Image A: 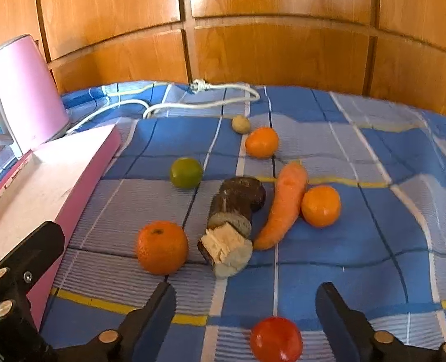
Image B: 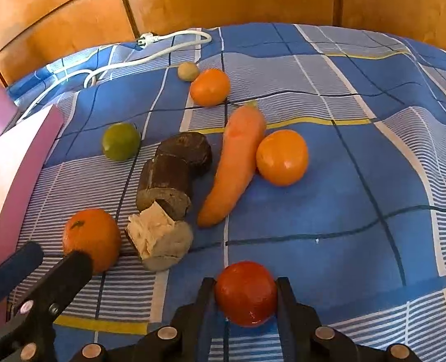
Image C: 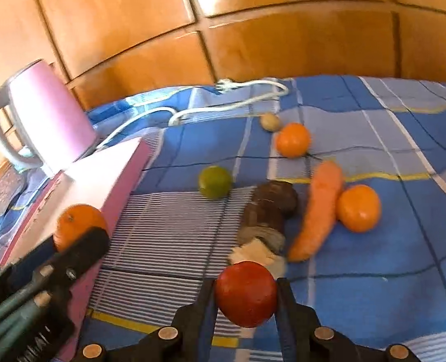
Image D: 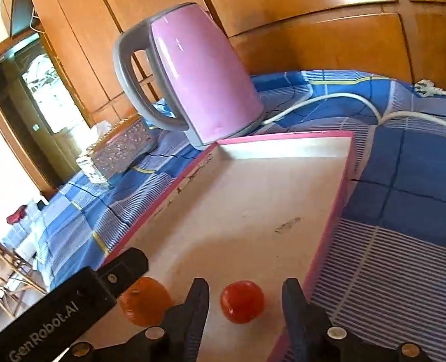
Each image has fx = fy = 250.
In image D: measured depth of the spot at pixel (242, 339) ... 136 millimeters.
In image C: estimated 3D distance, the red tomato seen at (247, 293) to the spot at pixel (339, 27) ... 506 millimeters.
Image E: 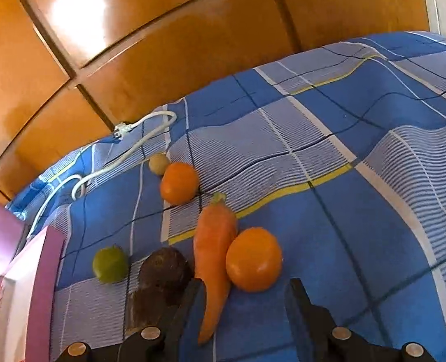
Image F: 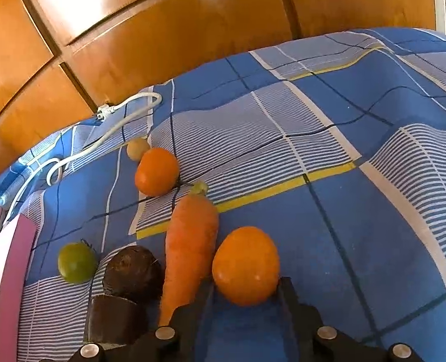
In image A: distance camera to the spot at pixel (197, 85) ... 516 millimeters.
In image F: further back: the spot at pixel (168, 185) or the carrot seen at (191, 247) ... The spot at pixel (168, 185).
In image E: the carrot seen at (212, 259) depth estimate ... 151 millimeters.
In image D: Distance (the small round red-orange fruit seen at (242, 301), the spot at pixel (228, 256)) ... 70 millimeters.
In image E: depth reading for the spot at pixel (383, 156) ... 158 millimeters.
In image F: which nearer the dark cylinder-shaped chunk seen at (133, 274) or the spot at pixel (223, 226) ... The dark cylinder-shaped chunk seen at (133, 274).
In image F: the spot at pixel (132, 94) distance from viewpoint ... 427 millimeters.
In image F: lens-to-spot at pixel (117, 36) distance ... 353 millimeters.
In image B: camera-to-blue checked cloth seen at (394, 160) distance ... 150 millimeters.
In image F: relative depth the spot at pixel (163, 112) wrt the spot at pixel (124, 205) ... 86 millimeters.
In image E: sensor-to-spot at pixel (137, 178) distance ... 313 millimeters.
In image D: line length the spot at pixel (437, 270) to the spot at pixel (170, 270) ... 220 millimeters.
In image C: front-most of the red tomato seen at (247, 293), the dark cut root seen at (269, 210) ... The red tomato.
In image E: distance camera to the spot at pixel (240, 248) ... 141 millimeters.
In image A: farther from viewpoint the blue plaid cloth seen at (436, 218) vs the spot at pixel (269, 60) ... The spot at pixel (269, 60).
